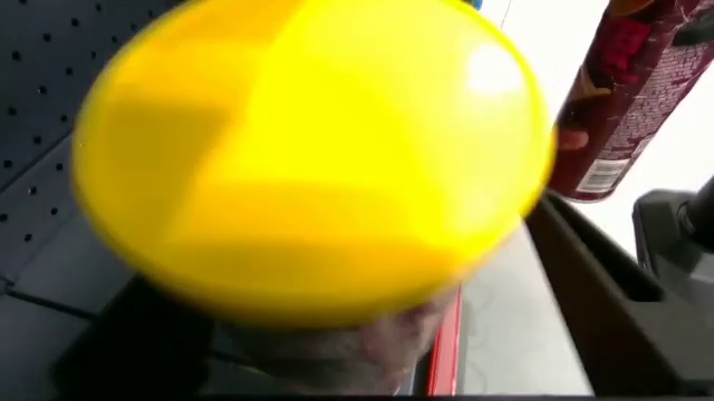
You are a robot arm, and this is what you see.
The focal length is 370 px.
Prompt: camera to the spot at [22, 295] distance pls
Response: 25 cm

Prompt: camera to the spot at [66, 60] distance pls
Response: 28 cm

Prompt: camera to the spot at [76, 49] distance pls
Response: 29 cm

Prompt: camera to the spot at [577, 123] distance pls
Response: 29 cm

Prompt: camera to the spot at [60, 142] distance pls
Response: 28 cm

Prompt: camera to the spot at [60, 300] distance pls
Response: 25 cm

